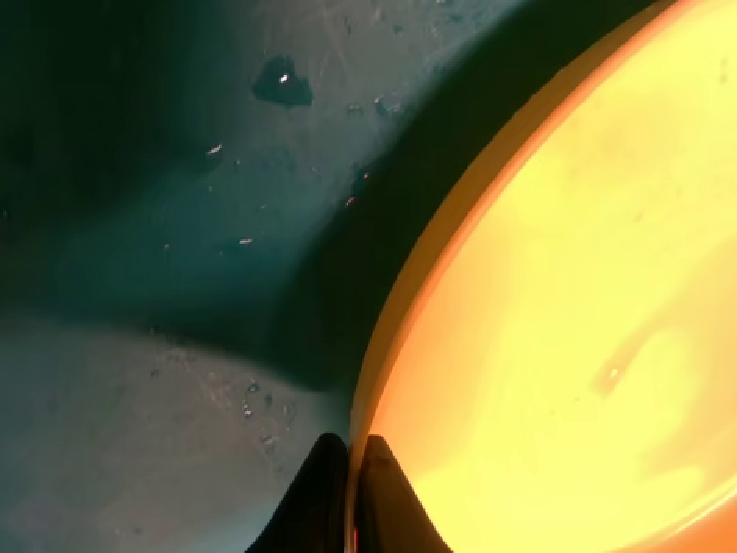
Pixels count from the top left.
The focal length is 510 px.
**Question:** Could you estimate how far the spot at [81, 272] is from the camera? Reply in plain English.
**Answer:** Looking through the camera, the spot at [81, 272] is about 8.1 centimetres away.

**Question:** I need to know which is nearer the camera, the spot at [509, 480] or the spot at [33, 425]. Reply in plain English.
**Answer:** Checking the spot at [509, 480] against the spot at [33, 425], the one with less depth is the spot at [33, 425].

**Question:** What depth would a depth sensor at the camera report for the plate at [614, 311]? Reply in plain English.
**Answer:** In this image, the depth of the plate at [614, 311] is roughly 11.6 centimetres.

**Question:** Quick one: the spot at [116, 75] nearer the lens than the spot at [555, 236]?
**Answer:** Yes.

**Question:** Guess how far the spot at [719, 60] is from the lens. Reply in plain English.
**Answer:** From where the picture was taken, the spot at [719, 60] is about 9.5 centimetres away.

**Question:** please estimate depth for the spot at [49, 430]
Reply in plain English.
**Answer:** Measured from the camera, the spot at [49, 430] is 9.2 centimetres away.

